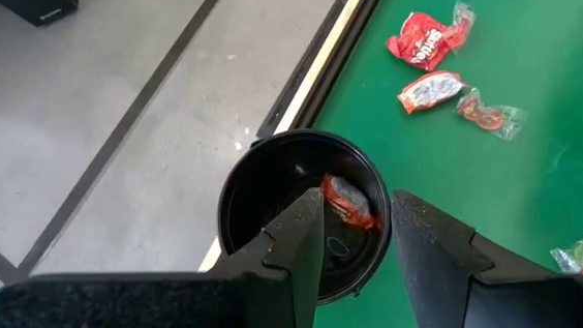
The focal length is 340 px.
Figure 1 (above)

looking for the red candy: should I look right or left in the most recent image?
right
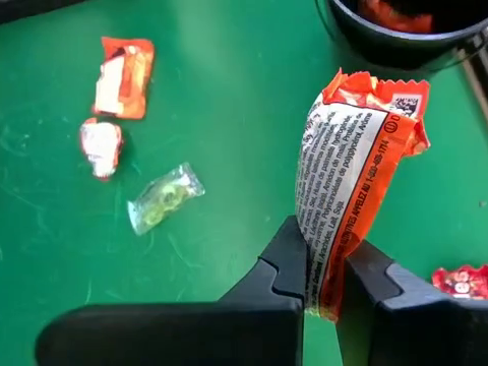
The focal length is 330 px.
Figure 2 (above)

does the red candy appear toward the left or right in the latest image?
right
